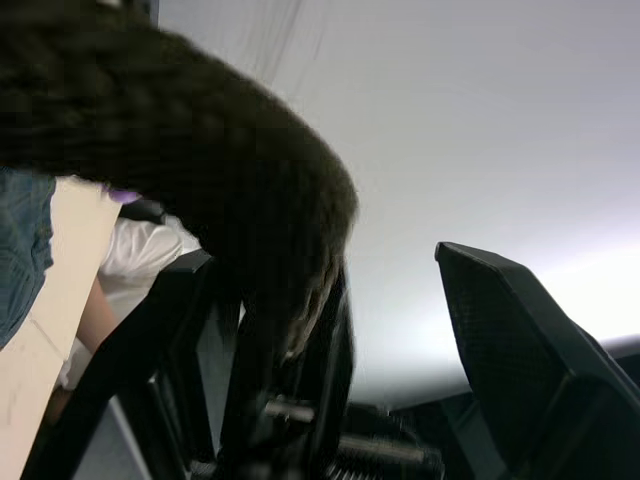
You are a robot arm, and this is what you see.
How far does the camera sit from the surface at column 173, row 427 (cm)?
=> Somewhere near 6.1 centimetres.
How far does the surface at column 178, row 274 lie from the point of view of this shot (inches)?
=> That's 2.7 inches.
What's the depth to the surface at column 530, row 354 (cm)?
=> It's about 6.3 centimetres away.
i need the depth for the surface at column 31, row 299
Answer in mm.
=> 272 millimetres, roughly.
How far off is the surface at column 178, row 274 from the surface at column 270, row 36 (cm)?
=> It comes to 61.7 centimetres.
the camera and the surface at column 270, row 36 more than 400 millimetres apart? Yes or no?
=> Yes
